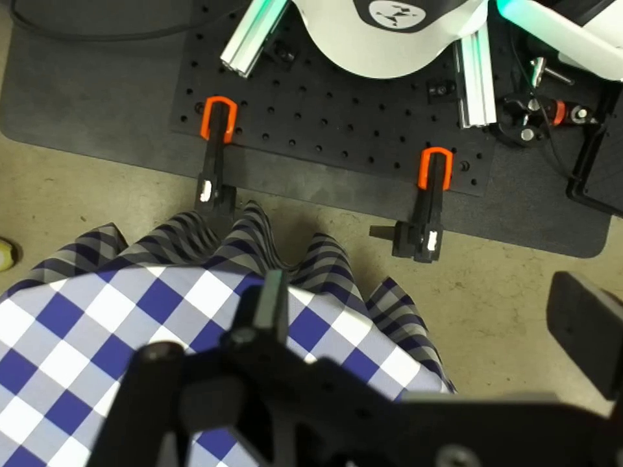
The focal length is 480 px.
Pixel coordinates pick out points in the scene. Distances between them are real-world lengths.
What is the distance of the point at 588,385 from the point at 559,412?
5.136 ft

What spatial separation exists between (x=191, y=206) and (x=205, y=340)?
81.7cm

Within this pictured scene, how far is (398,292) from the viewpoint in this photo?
92.6cm

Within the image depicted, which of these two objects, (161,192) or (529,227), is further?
(161,192)

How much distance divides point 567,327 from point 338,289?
19.59 inches

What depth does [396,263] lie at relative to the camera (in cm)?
132.7

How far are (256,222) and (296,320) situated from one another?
437 millimetres

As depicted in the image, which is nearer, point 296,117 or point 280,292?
point 280,292

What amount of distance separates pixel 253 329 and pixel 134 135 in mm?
397

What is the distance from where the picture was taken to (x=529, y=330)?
135.5cm

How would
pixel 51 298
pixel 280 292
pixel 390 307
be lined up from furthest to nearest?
pixel 390 307 → pixel 51 298 → pixel 280 292

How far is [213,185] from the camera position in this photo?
0.422m

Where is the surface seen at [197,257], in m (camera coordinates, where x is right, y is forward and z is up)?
(-0.206, 0.868, -0.044)

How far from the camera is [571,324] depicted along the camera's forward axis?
144mm

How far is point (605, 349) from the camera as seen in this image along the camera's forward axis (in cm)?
12.8

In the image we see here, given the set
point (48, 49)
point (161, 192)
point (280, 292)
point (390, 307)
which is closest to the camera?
point (280, 292)

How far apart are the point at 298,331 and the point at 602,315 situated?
47.5 cm

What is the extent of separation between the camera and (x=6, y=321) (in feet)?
1.890

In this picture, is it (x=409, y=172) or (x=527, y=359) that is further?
(x=527, y=359)

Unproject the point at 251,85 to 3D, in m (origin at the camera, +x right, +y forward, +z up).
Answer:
(-0.056, 0.451, 0.140)

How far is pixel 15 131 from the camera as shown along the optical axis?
1.520 feet

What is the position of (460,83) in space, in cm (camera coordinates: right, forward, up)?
(13.8, 43.6, 13.9)

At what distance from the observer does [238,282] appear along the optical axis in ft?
1.906
